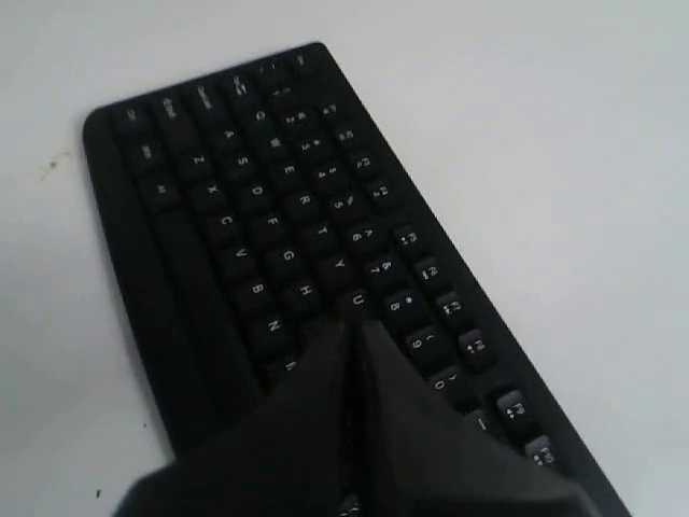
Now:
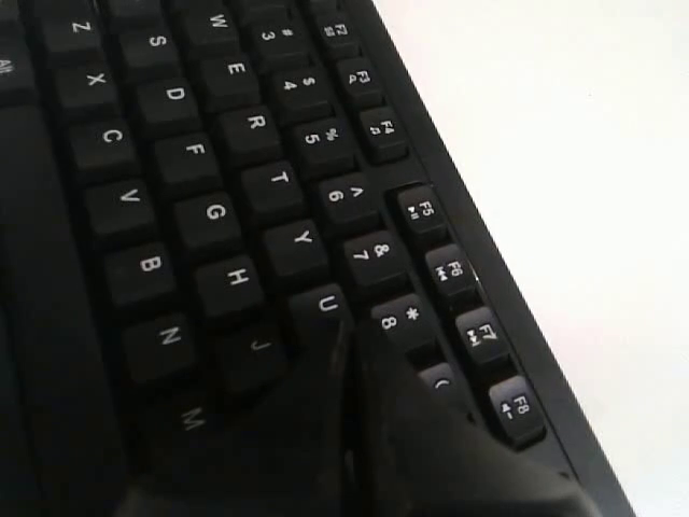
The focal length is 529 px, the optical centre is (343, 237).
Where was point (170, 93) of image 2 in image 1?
[254, 190]
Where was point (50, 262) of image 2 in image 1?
[206, 293]
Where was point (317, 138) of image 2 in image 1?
[341, 204]
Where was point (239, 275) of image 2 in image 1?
[306, 289]
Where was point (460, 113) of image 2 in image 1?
[435, 171]
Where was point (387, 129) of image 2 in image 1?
[383, 192]
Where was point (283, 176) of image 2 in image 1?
[324, 229]
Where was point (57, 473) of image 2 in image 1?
[227, 399]
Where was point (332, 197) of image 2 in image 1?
[354, 238]
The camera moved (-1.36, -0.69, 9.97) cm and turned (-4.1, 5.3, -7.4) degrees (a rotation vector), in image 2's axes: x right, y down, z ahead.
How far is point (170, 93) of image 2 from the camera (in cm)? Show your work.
In image 1: (254, 190)
Lens distortion: small
Corrected for the turn = (254, 190) rotated by (4.1, -5.3, 7.4) degrees = (211, 136)
Disparity in y = 136 - 93 = 43 px
Pixels from centre = 136 - 237 = -101 px
Depth = (focal length × move down - pixels from centre × move ahead) / disparity = (529 × (-0.69) - (-101) × 9.97) / 43 = (-365.01 - (-1006.97)) / 43 = 641.96 / 43 = 14.9 cm
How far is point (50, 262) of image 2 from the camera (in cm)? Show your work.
In image 1: (206, 293)
Lens distortion: small
Corrected for the turn = (206, 293) rotated by (4.1, -5.3, 7.4) degrees = (149, 234)
Disparity in x = 149 - 50 = 99 px
Pixels from centre = 149 - 343 = -194 px
Depth = (focal length × move right - pixels from centre × move ahead) / disparity = (529 × (-1.36) - (-194) × 9.97) / 99 = (-719.44 - (-1934.18)) / 99 = 1214.74 / 99 = 12.3 cm
